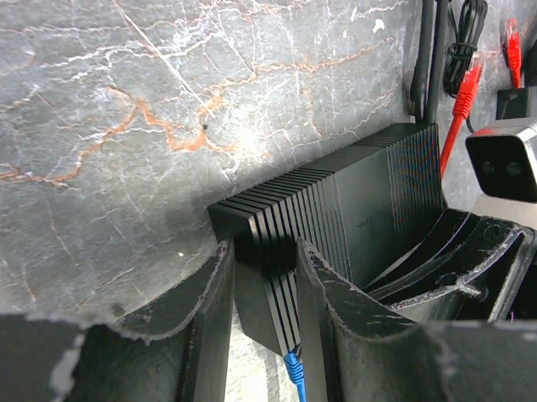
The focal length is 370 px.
[request] Which side should I shove the red plug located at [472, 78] from, left or right, so it slides out of the frame across the more distant side edge?
[reply] right
[request] Suppose the image is mirrored across its vertical midline. Is the red plug then right or left of centre?
[reply] left
